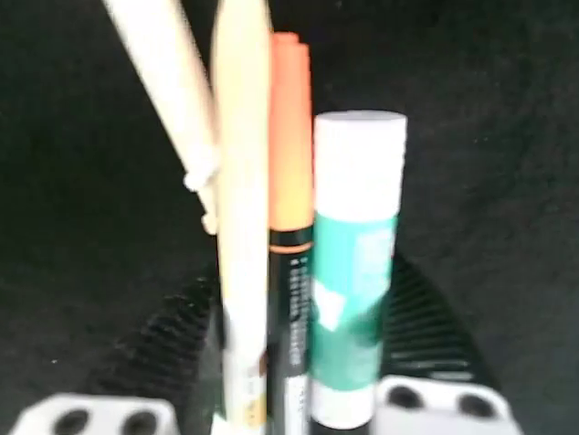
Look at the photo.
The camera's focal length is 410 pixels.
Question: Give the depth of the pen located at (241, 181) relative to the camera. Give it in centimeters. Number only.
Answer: 9.2

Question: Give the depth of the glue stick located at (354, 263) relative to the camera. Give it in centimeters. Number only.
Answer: 10.0

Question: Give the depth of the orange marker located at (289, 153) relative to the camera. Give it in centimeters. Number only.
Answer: 9.3

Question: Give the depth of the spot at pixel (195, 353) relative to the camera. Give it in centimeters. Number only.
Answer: 9.1

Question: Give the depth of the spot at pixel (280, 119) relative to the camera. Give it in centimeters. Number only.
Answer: 9.0

